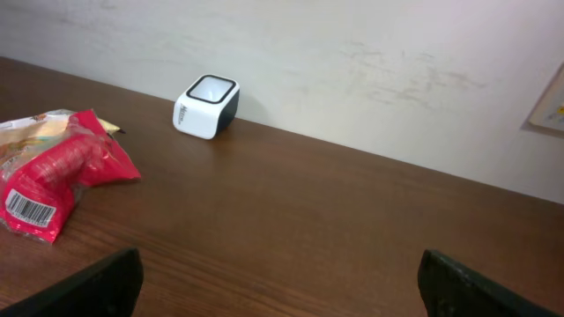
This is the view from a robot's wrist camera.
Seen from the camera, of the spot at pixel (x=460, y=92) and the spot at pixel (x=342, y=219) the further one is the spot at pixel (x=460, y=92).
The distance between the lens and the spot at pixel (x=500, y=78) is 51 centimetres.
Measured from the camera, the farther of the spot at pixel (x=496, y=222) and the spot at pixel (x=547, y=164) is the spot at pixel (x=547, y=164).
Straight-line distance, the spot at pixel (x=496, y=222) to the spot at pixel (x=492, y=50): 30 centimetres.
The distance between the lens and the spot at pixel (x=492, y=50) is 50 centimetres.
The distance from the camera to the spot at pixel (x=386, y=202) is 47 centimetres.
The distance separating the spot at pixel (x=342, y=219) and the spot at pixel (x=500, y=78) is roughly 40 centimetres.
